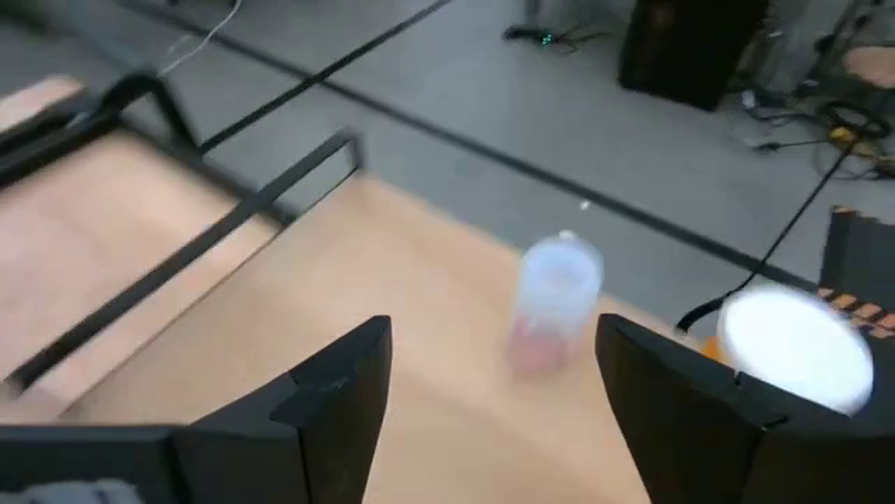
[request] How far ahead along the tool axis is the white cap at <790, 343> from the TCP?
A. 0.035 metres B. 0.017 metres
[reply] A
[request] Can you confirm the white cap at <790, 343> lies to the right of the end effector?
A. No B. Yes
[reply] B
